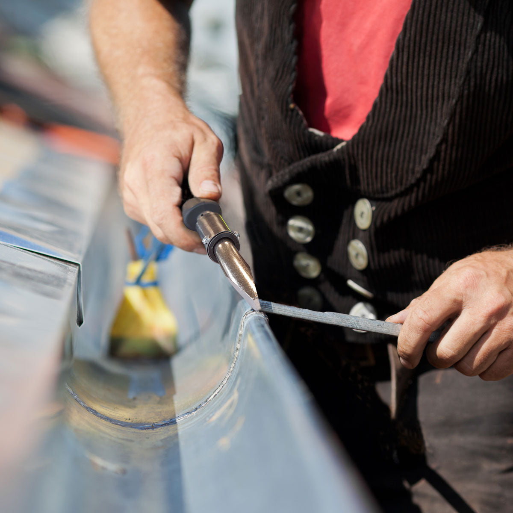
Question: Is it point [303, 345] or the gray rubber grip that's closer to the camera?
a. point [303, 345] b. the gray rubber grip
Answer: b. the gray rubber grip

Question: Compute the depth of the solder rod at [338, 320] in camera coordinates.
a. 495 mm b. 1167 mm c. 760 mm
Answer: a. 495 mm

Question: point [341, 156] vs point [130, 332], which is further away
a. point [130, 332] b. point [341, 156]
Answer: a. point [130, 332]

